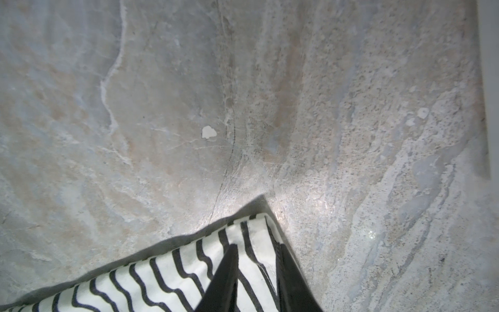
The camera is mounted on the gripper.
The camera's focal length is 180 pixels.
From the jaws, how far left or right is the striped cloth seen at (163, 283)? About 66 mm left, I think.
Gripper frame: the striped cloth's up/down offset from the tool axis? Moving 49 mm down aligns it.
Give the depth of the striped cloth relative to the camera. Estimated at 128 mm.
